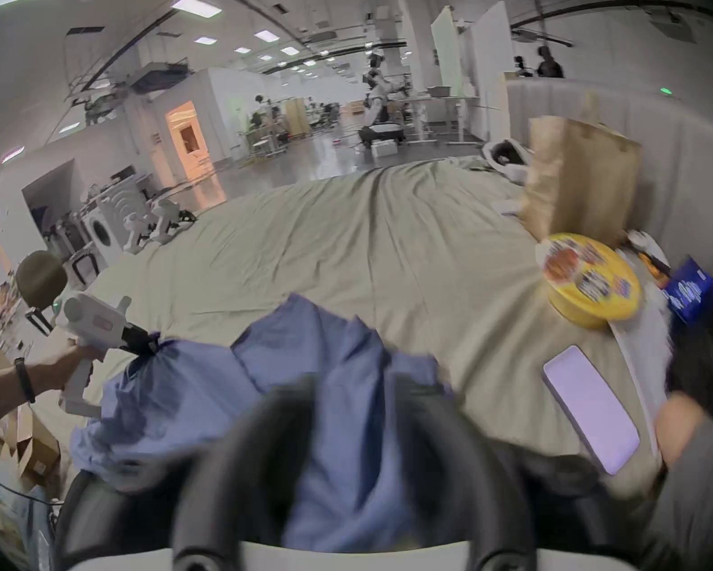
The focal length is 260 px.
Distance of the spot at (245, 66) from the lens (metres)? A rough figure will do.
Answer:
approximately 4.9 m
Please tell me the depth of the spot at (264, 143) as seen from the camera. [metres] A rough figure will do.
Answer:
approximately 5.0 m
ok so the spot at (400, 215) and the spot at (475, 104), which one is further away from the camera in this shot
Answer:
the spot at (475, 104)
Please compute the straight-line distance between the spot at (179, 332) and the spot at (264, 143). [metres] A rough figure will do.
Answer:
approximately 5.9 m
